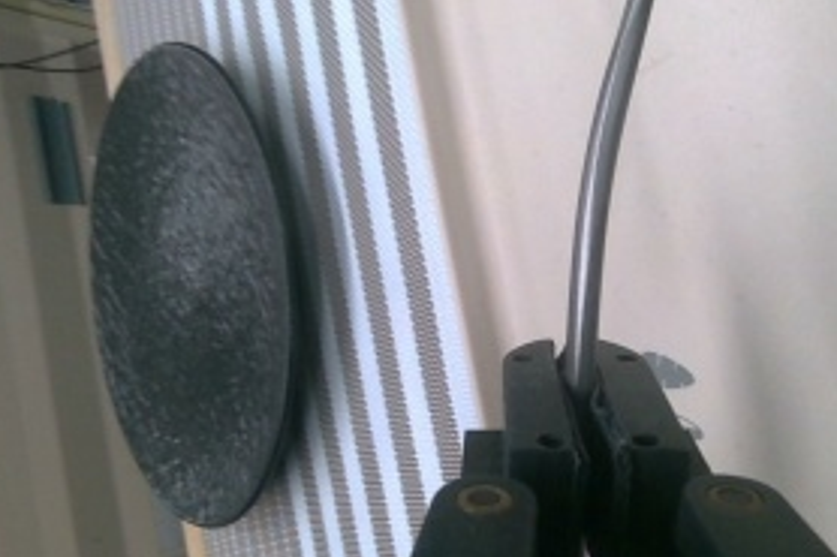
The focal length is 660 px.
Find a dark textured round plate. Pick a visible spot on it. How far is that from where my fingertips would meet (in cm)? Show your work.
Where the fingertips would meet: pixel (556, 400), depth ≈ 11.4 cm
Dark textured round plate: pixel (191, 287), depth ≈ 30.6 cm
Ahead = object depth − fingertip depth = 30.6 − 11.4 = 19.2 cm
Right of the fingertips ≈ -15.5 cm
Down from the fingertips ≈ -4.0 cm
Total distance = √(ahead² + right² + down²) = √(19.2² + (-15.5)² + (-4.0)²) = 25.0 cm
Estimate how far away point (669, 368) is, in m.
0.150
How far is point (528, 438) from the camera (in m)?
0.078
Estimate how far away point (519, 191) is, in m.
0.175
